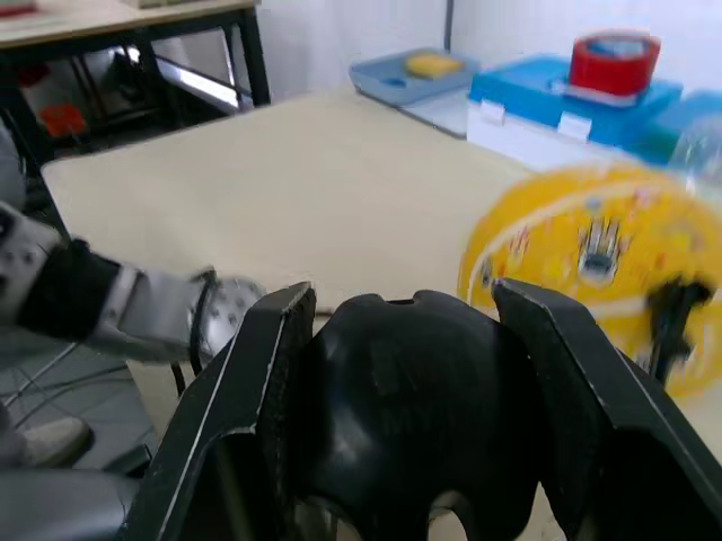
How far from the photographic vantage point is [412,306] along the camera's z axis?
85mm

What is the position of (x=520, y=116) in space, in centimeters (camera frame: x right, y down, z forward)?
(21.6, -20.1, 59.1)

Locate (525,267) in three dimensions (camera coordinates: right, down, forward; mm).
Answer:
(98, 1, 262)

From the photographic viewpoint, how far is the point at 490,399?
0.071m

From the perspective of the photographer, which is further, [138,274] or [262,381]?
[138,274]

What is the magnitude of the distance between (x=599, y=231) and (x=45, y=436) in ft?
4.055

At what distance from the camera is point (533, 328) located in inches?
3.09

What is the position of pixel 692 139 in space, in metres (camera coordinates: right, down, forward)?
(0.344, -0.131, 0.451)

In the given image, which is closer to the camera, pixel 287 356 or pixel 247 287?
pixel 287 356

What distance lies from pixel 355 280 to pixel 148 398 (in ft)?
0.696

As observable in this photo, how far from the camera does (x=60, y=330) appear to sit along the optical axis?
268 mm

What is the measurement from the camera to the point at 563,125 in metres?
0.549

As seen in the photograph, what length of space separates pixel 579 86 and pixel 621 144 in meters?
0.122

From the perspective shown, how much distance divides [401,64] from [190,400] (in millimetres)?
967

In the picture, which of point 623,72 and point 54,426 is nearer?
point 623,72

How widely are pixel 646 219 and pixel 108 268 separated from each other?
324 millimetres

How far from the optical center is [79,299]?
0.265m

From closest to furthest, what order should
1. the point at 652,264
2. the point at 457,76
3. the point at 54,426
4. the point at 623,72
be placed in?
the point at 652,264, the point at 623,72, the point at 457,76, the point at 54,426

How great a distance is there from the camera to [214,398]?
6.2cm

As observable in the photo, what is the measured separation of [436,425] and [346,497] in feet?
0.055

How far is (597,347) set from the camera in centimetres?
6.6

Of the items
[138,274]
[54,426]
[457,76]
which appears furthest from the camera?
[54,426]

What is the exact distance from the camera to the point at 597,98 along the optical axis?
56.1 centimetres
